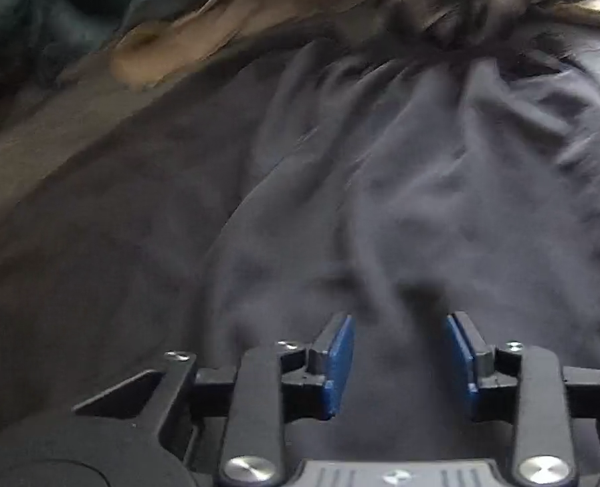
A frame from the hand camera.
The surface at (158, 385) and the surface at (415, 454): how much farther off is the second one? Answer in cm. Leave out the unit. 9.7
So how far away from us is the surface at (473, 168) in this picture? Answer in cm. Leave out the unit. 28.1
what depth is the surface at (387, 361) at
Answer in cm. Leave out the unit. 20.6
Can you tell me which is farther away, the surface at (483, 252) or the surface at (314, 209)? surface at (314, 209)
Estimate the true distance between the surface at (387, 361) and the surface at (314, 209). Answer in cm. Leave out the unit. 12.2
